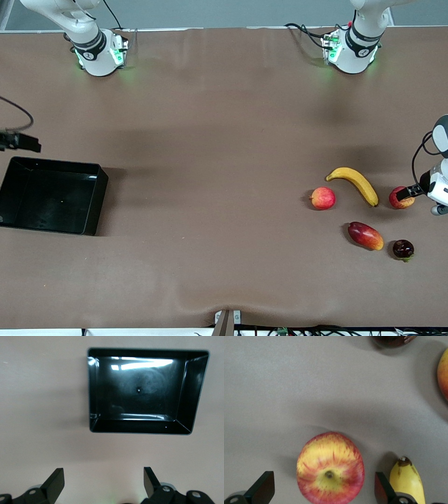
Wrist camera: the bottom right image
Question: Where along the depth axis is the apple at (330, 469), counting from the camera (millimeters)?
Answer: That's 164 millimeters.

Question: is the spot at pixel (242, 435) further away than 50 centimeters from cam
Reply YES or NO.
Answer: NO

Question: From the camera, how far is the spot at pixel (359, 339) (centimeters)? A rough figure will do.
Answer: It's roughly 20 centimeters from the lens.

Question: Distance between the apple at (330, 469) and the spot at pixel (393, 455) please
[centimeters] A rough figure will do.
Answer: Around 10 centimeters.

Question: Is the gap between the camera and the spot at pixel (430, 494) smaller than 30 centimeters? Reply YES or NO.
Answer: YES

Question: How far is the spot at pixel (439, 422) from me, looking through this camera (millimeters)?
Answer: The spot at pixel (439, 422) sits about 219 millimeters away.

